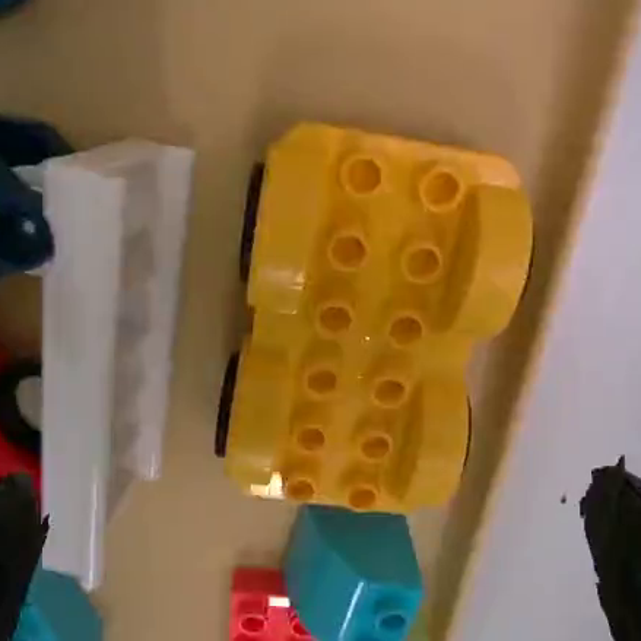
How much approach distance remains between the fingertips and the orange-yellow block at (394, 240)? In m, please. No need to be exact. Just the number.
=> 0.05
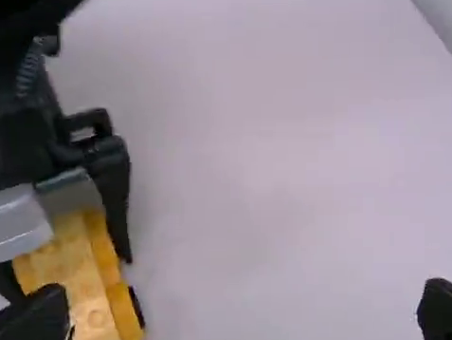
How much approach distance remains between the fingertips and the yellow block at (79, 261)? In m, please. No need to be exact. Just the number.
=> 0.10
